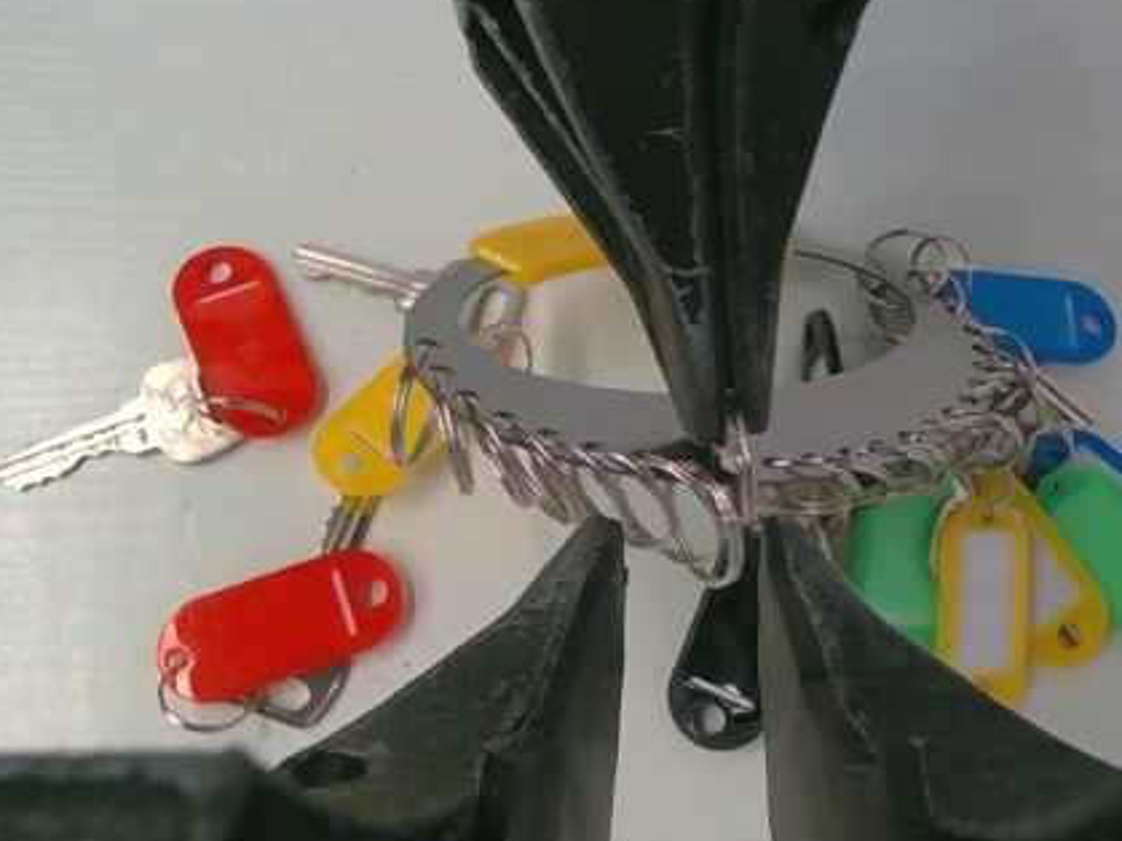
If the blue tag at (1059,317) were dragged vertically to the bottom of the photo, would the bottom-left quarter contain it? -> No.
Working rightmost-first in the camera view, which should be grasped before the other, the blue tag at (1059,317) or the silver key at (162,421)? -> The blue tag.
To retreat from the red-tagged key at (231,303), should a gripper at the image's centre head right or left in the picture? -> Right.
